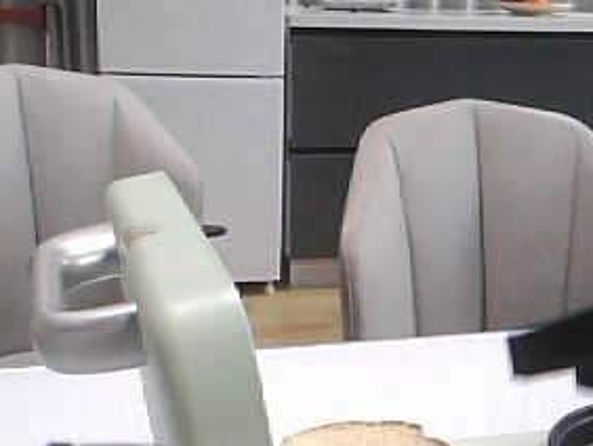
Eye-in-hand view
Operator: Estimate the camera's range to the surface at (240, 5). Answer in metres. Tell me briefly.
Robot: I'd estimate 3.24 meters.
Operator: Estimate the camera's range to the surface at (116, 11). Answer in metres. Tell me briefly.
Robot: I'd estimate 3.22 meters.
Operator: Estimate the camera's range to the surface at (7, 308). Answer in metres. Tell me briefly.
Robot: I'd estimate 1.71 meters.
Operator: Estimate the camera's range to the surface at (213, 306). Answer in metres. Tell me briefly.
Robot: I'd estimate 0.33 meters.
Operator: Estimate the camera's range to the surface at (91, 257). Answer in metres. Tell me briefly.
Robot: I'd estimate 0.46 meters.
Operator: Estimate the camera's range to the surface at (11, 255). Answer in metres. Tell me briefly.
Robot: I'd estimate 1.71 meters.
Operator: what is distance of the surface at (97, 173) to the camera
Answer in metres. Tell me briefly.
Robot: Estimated at 1.74 meters.
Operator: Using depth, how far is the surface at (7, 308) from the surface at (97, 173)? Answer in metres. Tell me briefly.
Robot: Close to 0.26 meters.
